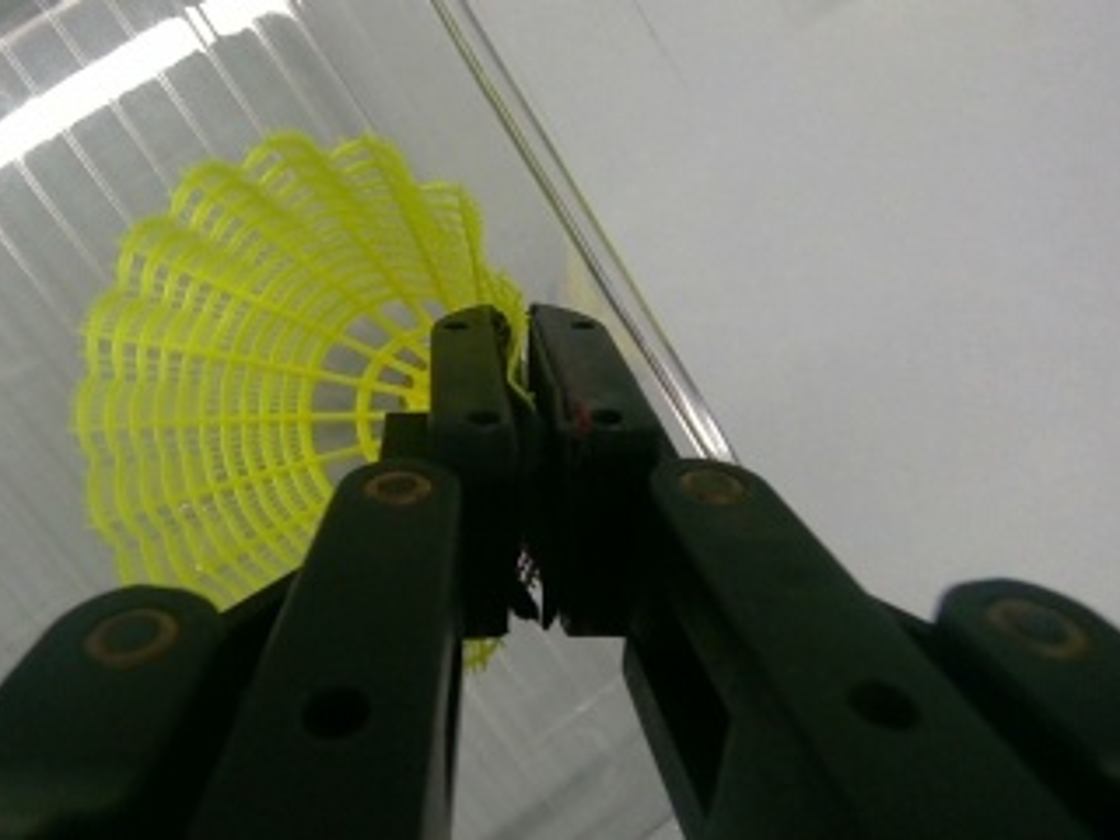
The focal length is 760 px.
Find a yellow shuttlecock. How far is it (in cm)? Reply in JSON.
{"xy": [299, 271], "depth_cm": 15.3}
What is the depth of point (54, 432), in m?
0.15
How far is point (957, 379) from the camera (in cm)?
18.6
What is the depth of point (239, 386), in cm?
15.3
